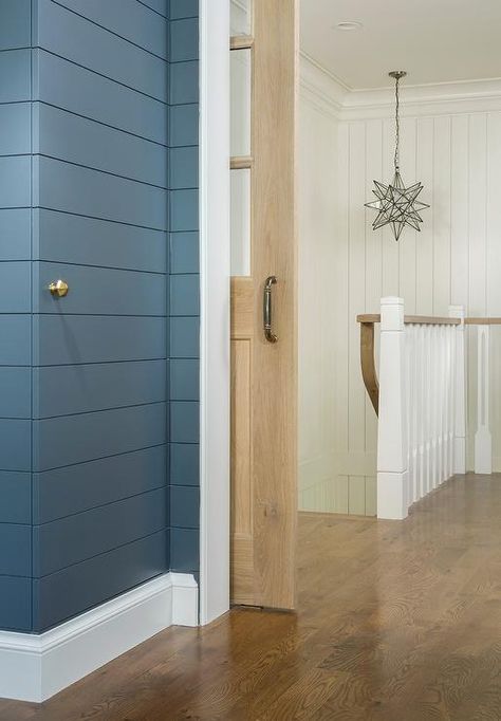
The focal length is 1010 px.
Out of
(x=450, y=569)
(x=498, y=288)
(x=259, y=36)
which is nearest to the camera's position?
(x=259, y=36)

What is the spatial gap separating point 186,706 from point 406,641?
2.62 feet

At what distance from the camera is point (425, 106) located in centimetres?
702

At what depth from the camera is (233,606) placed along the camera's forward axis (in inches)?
131

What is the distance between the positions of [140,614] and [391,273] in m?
4.64

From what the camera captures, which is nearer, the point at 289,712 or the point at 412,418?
the point at 289,712

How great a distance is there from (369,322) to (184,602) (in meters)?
2.22

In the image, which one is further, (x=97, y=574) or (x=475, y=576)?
(x=475, y=576)

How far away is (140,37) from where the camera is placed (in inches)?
117

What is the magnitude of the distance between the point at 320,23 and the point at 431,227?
1.97 metres

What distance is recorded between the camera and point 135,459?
2957mm

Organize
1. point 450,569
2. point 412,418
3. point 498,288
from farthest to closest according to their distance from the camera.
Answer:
point 498,288
point 412,418
point 450,569

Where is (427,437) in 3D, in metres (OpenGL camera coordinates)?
(0.97, -0.42, -5.57)

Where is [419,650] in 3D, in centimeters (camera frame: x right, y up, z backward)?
(48, -82, -287)

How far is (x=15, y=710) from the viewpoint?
7.92 feet

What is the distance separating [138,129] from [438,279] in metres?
4.42

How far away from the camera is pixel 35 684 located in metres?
2.48

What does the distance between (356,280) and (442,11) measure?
2.27 m

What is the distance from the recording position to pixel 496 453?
6910 mm

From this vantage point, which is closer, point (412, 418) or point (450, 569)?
point (450, 569)

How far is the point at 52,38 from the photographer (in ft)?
8.27

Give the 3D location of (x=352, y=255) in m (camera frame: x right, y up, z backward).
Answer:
(0.73, 0.75, -7.25)

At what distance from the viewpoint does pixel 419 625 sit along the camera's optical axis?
10.2 ft
